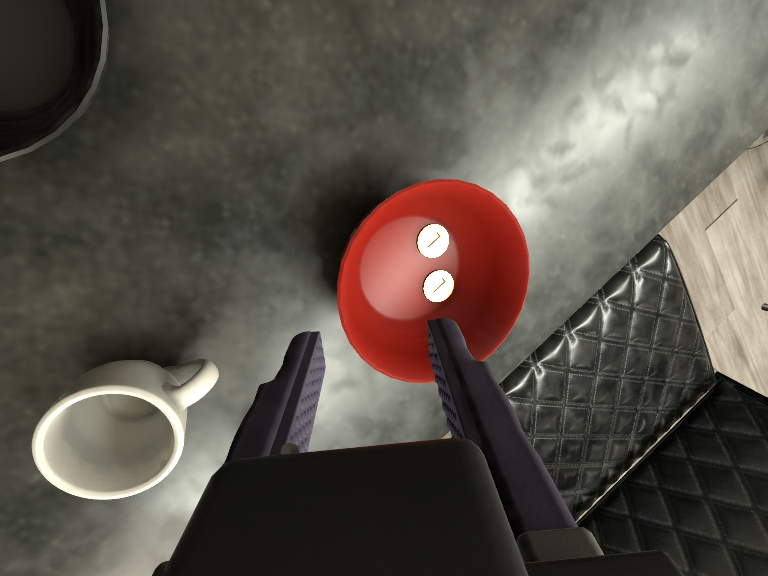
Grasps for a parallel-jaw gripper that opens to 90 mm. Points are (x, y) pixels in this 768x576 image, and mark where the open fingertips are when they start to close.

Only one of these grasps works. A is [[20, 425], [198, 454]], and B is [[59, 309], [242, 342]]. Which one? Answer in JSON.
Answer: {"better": "A", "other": "slips"}

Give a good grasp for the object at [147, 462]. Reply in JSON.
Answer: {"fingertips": [[33, 406], [206, 428]]}

